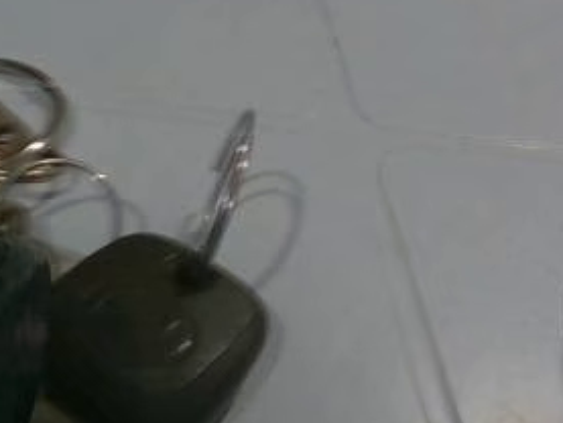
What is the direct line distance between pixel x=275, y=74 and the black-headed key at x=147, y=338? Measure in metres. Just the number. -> 0.081
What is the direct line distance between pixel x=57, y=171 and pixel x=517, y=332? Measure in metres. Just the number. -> 0.083
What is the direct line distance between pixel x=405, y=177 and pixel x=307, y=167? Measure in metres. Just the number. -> 0.019
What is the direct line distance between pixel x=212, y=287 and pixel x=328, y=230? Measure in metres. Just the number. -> 0.031
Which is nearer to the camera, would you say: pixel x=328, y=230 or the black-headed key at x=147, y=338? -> black-headed key at x=147, y=338
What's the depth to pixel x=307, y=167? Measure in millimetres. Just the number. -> 158
